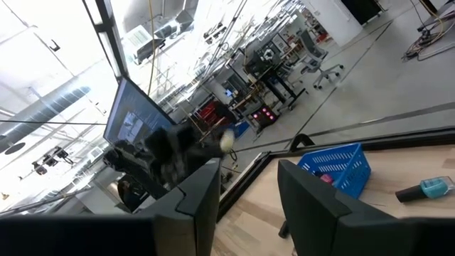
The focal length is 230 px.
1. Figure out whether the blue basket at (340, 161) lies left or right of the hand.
Right.
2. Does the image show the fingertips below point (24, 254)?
Nope.
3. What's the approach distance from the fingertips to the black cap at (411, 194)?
About 0.17 m.
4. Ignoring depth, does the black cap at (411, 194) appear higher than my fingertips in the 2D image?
Nope.
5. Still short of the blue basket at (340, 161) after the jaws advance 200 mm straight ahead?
Yep.
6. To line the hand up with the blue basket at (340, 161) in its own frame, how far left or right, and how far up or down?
0.22 m to the right, 0.17 m down.
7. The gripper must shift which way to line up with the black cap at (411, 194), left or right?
Right.
